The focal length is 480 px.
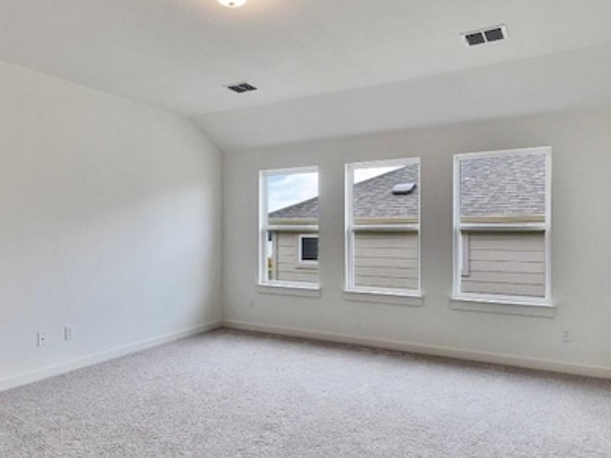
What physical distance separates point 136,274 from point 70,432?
2.17 metres

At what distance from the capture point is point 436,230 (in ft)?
16.3

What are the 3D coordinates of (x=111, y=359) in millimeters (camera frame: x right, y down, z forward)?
(-1908, 1280, 4590)

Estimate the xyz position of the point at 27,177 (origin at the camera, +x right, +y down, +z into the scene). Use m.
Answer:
(-2.35, -0.44, 3.95)

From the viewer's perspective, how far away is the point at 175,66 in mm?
3926

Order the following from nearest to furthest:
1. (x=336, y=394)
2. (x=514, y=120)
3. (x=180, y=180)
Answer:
(x=336, y=394) < (x=514, y=120) < (x=180, y=180)

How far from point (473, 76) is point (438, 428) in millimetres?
2829

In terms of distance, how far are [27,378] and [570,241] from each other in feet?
15.9

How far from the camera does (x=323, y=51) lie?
3631 mm

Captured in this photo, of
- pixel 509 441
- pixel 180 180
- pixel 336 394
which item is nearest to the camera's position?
pixel 509 441

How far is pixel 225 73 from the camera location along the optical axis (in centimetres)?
411

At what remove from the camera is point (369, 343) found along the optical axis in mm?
5275

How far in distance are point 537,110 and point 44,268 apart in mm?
4611

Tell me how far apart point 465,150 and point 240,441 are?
3.46 meters

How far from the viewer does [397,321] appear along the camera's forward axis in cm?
513

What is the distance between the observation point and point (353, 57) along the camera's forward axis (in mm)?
3762

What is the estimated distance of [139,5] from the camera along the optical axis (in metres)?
2.86

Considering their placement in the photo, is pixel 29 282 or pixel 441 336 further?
pixel 441 336

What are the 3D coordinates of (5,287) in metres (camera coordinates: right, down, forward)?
(-2.44, 0.47, 3.79)

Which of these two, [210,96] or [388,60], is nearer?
[388,60]

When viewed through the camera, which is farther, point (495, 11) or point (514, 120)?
point (514, 120)

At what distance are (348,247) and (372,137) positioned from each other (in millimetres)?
1263

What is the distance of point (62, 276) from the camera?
4.21 metres
